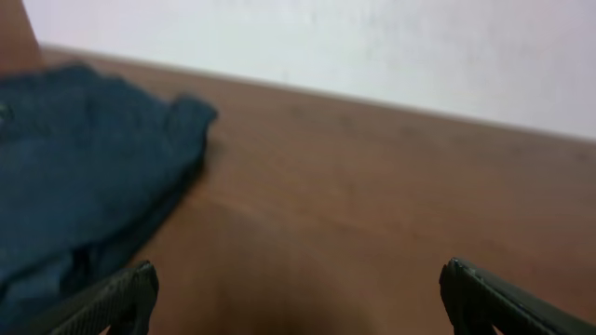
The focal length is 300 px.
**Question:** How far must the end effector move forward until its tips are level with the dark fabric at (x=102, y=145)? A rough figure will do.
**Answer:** 174 mm

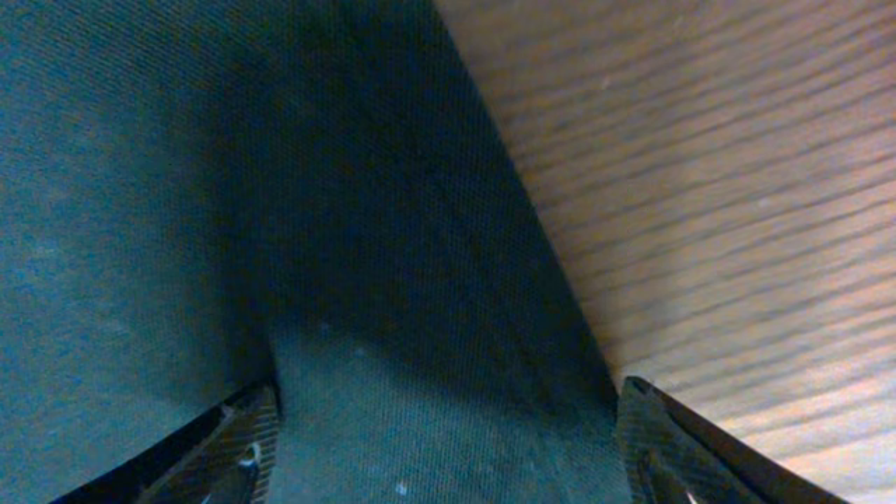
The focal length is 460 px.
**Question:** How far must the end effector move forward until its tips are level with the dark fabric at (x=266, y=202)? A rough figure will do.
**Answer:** 12 mm

